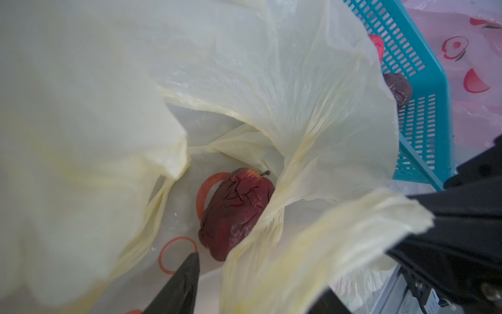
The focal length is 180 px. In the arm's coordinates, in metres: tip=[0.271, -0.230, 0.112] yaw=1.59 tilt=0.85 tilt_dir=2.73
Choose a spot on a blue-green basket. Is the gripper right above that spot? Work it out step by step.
Blue-green basket: at (426, 145)
Where the gripper would land: (216, 242)
Offset right in the image ≈ 0.329 m
Offset up in the image ≈ 0.120 m
Image right, in the arm's axes = (cos(yaw), sin(yaw)) = (cos(1.59), sin(1.59)) = (-0.019, 1.000)
Image up, in the arm's axes = (-sin(yaw), cos(yaw)) = (-1.000, -0.019)
Move = offset right * image right + offset up * image up = 0.329 * (-0.019, 1.000) + 0.120 * (-1.000, -0.019) = (-0.126, 0.327) m
Goal = tip + move = (0.271, -0.230) + (-0.126, 0.327) = (0.145, 0.097) m
Length of the move = sqrt((-0.126)^2 + 0.327^2) = 0.350 m
Lined up (within 0.02 m)? 0.350 >= 0.02, so no
